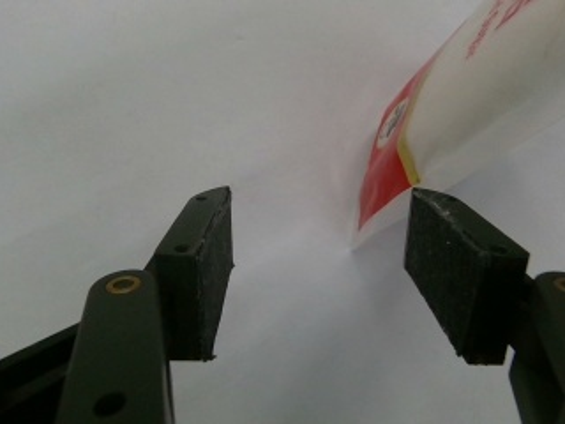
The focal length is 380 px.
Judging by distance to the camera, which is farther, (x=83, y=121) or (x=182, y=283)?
(x=83, y=121)

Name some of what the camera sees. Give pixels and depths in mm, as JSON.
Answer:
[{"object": "pouch", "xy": [474, 98], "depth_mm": 91}]

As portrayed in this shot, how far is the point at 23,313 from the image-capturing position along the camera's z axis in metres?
0.14

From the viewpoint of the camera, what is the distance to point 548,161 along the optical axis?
20.9 centimetres

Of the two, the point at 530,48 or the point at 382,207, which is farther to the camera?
the point at 382,207

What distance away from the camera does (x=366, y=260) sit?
17.3 centimetres

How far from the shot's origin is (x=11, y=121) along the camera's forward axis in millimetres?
168

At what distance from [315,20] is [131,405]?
215 mm

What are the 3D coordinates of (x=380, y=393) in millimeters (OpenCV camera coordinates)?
(40, 74, 155)

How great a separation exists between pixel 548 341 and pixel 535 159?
0.595ft

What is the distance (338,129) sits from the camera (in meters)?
0.19

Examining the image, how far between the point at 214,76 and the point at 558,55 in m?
0.15

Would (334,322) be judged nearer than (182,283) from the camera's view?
No

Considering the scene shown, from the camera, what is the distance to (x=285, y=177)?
180mm

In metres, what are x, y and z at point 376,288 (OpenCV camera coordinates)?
(0.042, 0.034, 0.169)

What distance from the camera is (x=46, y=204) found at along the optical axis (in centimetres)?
15.9

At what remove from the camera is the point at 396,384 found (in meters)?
0.16

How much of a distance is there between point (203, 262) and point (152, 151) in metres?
0.11
